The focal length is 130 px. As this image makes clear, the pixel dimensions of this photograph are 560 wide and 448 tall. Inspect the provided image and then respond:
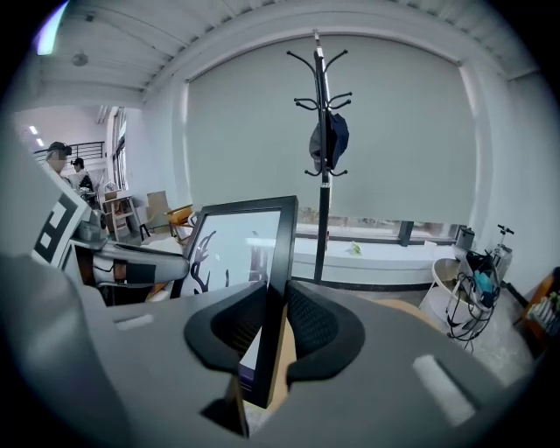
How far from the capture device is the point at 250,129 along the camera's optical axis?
111.8cm

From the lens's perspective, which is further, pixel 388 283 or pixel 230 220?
pixel 388 283

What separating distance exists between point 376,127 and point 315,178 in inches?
27.00

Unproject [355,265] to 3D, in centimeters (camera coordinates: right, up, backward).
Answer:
(65.0, -39.6, -99.7)

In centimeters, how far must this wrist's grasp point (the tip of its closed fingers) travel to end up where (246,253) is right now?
3.6

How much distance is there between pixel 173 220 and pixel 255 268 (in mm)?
1425

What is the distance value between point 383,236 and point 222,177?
1.844 m

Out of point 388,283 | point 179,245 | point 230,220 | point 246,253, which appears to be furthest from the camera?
point 179,245

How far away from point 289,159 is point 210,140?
38.13 inches

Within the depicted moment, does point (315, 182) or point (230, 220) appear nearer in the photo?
point (230, 220)

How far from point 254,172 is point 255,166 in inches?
2.47

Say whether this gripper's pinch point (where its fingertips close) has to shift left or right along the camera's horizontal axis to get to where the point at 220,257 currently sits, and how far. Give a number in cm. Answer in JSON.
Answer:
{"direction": "left", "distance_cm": 5.5}

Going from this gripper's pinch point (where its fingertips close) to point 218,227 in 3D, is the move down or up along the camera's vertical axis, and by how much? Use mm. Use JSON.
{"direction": "up", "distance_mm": 43}

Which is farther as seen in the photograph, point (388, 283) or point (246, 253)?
point (388, 283)

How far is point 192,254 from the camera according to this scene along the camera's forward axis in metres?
0.155

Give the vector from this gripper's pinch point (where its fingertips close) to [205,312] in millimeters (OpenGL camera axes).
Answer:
(-32, 3, 51)

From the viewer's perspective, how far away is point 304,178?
1.123 m

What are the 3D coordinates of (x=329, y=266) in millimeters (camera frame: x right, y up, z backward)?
(442, -417, -1082)

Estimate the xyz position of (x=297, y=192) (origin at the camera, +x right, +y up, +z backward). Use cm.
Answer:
(17.1, 24.6, -118.2)

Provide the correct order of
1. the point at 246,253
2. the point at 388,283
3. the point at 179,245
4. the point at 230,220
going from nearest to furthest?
the point at 246,253
the point at 230,220
the point at 388,283
the point at 179,245

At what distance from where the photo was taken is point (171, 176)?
1.391m

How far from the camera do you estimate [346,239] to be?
1.246m

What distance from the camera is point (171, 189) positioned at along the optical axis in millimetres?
1475

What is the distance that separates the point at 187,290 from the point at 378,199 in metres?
1.294

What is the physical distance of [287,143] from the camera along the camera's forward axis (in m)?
1.067

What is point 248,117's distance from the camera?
108.4cm

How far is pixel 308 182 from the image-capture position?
3.695 feet
